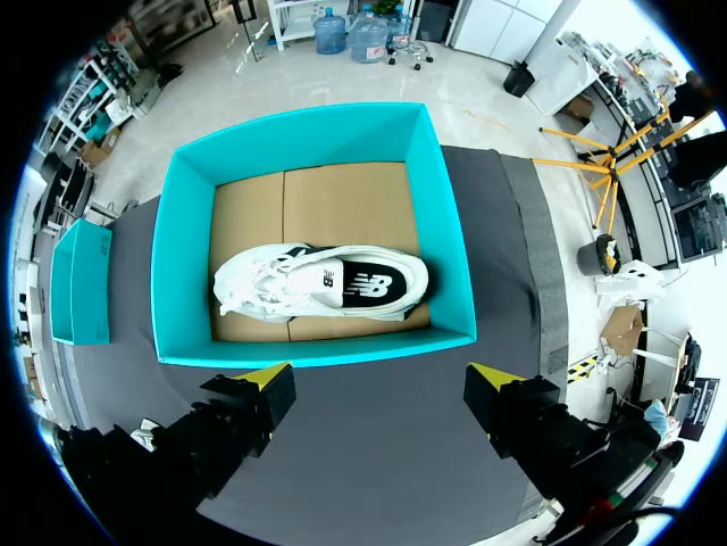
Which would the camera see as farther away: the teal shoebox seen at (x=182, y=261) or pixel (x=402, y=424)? Pixel (x=402, y=424).
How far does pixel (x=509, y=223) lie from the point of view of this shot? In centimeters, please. 39.0 cm.
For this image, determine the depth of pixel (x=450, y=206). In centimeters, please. 23.4 cm.
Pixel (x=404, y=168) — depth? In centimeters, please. 37.7 cm.
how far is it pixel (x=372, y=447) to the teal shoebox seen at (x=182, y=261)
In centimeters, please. 41.2 cm.
